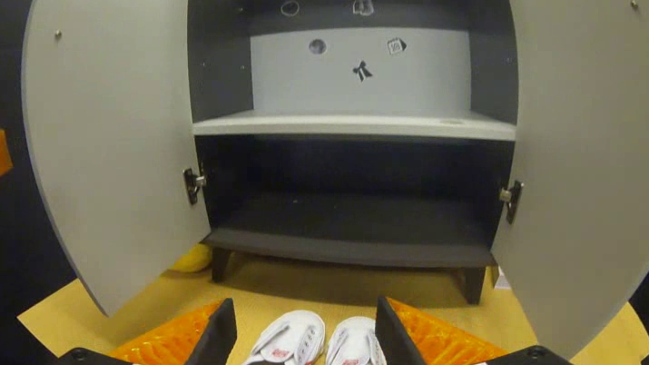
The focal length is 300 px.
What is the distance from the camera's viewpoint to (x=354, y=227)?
49.2 cm

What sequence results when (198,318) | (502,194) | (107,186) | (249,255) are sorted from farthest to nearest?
1. (249,255)
2. (502,194)
3. (107,186)
4. (198,318)

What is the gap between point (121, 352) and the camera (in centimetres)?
7.0

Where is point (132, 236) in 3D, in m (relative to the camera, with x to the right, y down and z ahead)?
(-0.244, 0.079, 0.303)

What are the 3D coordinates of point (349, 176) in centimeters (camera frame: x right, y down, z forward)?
(5.4, -1.5, 63.3)

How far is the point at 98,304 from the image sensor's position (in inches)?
9.49

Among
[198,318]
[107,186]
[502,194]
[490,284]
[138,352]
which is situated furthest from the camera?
[490,284]

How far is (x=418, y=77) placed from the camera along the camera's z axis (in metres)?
0.500

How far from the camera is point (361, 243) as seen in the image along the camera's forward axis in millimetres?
441

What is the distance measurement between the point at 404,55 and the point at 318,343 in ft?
1.846

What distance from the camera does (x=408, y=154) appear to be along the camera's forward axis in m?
0.582

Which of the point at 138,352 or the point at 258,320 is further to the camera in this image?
the point at 258,320

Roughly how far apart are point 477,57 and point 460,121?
18.8cm

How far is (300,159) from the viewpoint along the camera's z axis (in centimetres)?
63.4

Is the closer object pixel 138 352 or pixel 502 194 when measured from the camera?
pixel 138 352

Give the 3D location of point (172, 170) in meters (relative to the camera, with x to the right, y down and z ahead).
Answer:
(-0.216, -0.020, 0.372)

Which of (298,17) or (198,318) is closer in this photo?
(198,318)

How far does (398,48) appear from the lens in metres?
0.482

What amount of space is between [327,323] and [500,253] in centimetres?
29.1

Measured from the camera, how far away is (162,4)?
282mm

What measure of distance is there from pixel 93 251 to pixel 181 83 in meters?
0.286

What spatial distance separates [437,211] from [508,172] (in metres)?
0.209

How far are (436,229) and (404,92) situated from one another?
296 mm
